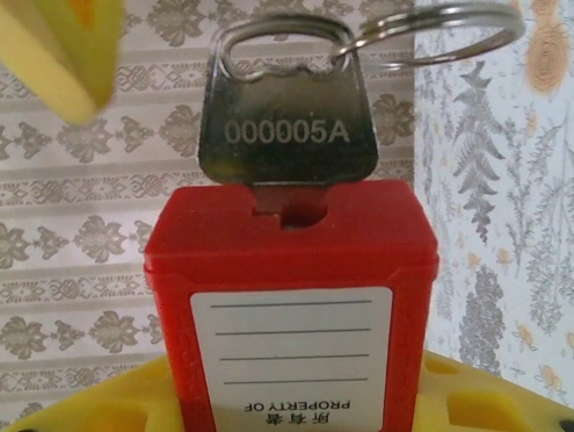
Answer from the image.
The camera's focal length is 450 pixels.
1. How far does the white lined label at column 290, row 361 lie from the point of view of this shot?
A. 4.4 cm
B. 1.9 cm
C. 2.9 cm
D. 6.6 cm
D
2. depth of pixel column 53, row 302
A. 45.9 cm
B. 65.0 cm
B
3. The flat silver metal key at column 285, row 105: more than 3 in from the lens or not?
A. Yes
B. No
B
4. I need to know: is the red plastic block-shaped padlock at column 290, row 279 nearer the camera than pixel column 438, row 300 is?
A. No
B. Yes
B
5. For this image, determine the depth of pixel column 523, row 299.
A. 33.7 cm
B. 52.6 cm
A
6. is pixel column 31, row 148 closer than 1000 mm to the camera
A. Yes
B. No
A
